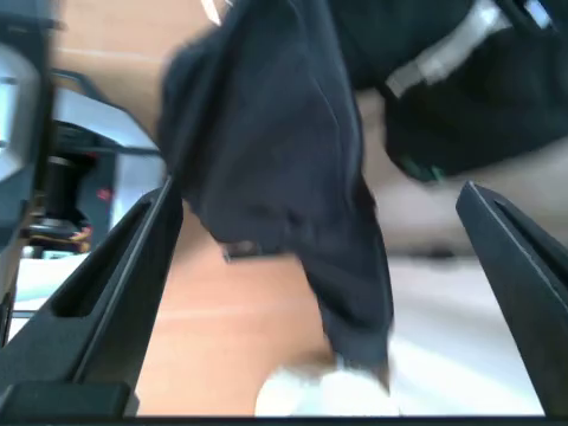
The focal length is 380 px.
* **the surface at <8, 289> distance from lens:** 34.0 centimetres
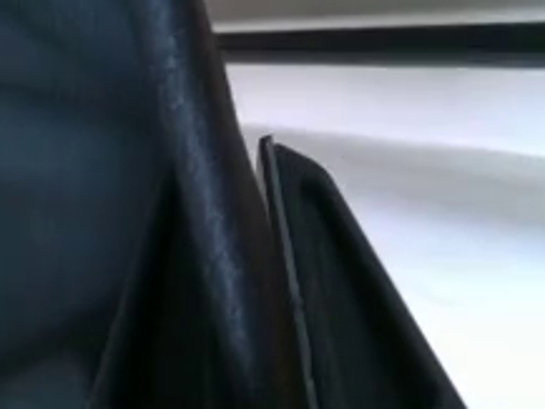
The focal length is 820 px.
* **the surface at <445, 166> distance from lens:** 68.1 centimetres
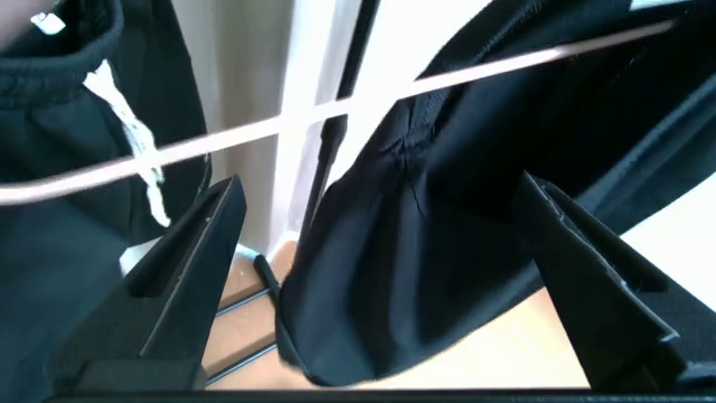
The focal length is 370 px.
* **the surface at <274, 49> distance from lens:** 61.0 centimetres
